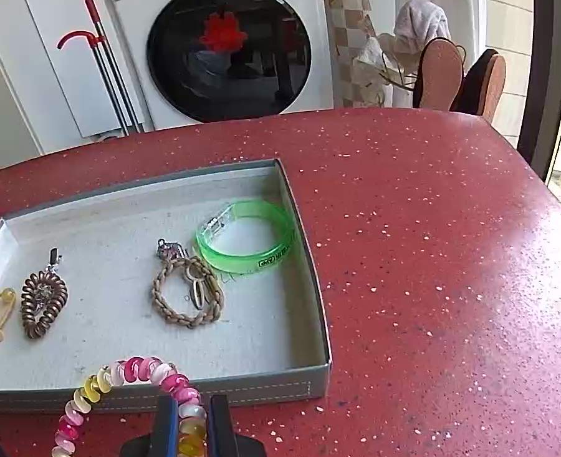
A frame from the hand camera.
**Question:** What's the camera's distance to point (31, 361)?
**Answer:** 223 mm.

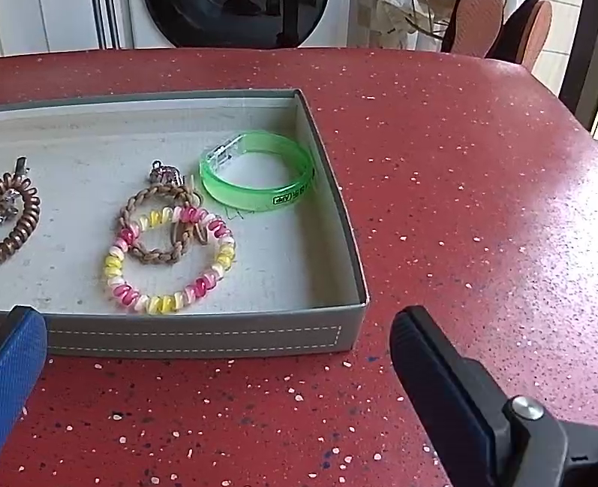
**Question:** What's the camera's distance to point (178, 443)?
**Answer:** 180 mm.

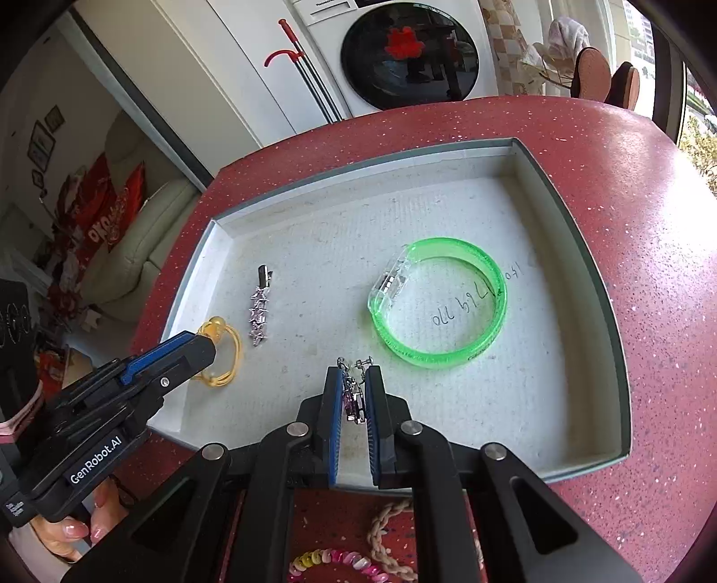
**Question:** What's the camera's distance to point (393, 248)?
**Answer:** 180 mm.

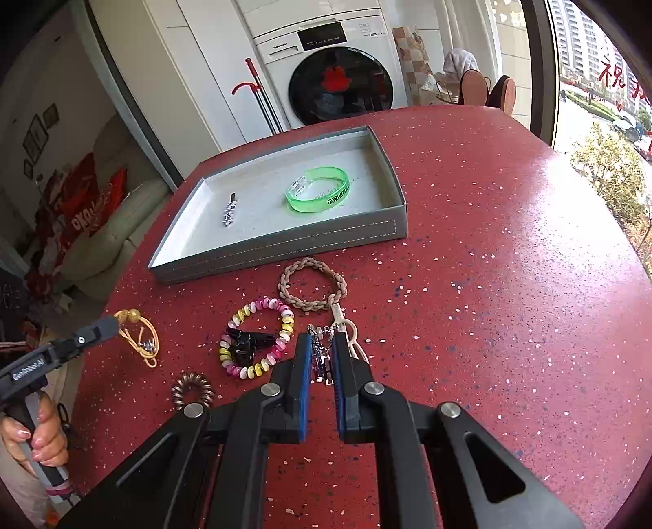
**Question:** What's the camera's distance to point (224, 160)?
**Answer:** 504 mm.

